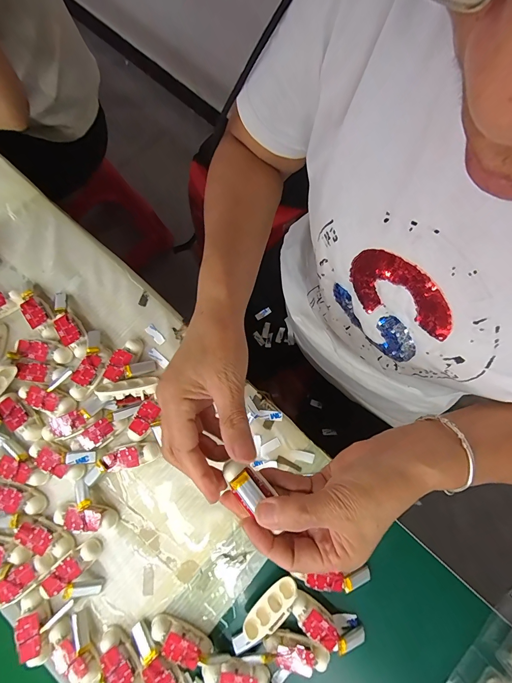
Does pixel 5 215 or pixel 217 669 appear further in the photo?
pixel 5 215

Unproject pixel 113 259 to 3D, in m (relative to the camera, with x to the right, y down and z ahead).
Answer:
(-0.183, -0.105, 0.408)

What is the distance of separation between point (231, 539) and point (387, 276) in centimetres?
30.6

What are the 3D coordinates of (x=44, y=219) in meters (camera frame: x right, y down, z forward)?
(-0.274, -0.158, 0.411)

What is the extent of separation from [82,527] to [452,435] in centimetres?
36.1

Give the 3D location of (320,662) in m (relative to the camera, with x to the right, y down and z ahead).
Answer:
(0.063, 0.311, 0.308)

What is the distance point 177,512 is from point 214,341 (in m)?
0.219

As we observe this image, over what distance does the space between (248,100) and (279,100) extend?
1.62 inches

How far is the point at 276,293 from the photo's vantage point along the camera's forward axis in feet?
1.720

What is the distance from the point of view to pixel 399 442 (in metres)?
0.251

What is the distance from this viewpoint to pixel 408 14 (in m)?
0.169

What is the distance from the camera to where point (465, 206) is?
190 millimetres

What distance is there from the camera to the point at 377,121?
0.201 metres

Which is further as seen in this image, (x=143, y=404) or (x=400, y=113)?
(x=143, y=404)

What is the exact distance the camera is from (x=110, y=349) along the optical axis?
0.380 metres

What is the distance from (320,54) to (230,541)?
43.1 cm

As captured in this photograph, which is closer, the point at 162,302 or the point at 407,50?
the point at 407,50

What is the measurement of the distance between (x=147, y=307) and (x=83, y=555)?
0.273m

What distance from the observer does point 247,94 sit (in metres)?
0.280

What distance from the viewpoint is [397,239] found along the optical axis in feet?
0.760

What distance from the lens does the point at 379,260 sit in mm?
250

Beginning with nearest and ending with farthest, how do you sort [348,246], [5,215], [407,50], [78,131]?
[407,50], [348,246], [5,215], [78,131]

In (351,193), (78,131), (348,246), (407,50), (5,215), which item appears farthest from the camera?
(78,131)
